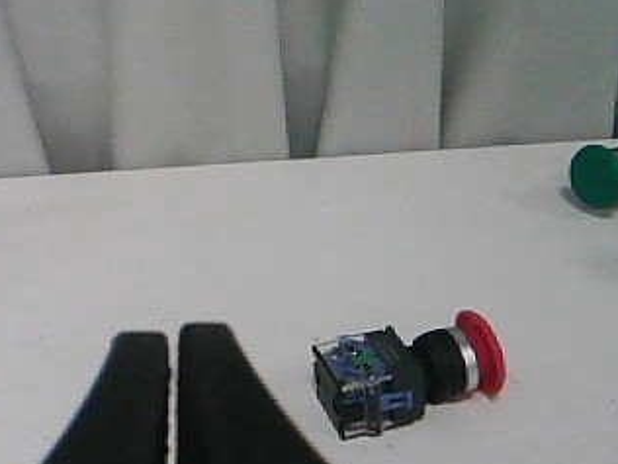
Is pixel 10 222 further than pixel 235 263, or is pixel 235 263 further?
pixel 10 222

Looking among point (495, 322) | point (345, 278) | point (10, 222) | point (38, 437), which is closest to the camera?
point (38, 437)

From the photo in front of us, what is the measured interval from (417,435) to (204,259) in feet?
0.631

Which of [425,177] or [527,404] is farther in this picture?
[425,177]

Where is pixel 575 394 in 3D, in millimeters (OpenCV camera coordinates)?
(118, 72, 456)

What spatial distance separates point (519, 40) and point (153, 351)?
0.551m

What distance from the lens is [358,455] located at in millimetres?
423

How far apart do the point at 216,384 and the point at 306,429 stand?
339mm

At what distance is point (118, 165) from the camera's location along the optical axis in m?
0.644

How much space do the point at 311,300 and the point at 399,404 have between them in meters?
0.124

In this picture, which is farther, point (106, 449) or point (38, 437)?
point (38, 437)

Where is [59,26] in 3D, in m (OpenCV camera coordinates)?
(-0.161, -0.133, 0.602)

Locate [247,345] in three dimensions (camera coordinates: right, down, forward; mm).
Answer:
(-32, 58, 497)

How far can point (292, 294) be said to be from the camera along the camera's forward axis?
53.9 cm

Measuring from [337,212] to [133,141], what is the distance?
143 millimetres

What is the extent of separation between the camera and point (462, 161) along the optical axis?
0.675 m

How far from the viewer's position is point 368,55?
61.5 cm

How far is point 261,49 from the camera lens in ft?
1.979

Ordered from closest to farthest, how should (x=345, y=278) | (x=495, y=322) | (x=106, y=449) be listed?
(x=106, y=449) < (x=495, y=322) < (x=345, y=278)

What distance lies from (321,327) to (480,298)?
0.283ft

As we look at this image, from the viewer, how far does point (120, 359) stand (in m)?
0.112

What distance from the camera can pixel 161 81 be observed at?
1.990 feet

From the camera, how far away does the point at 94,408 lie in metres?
0.099
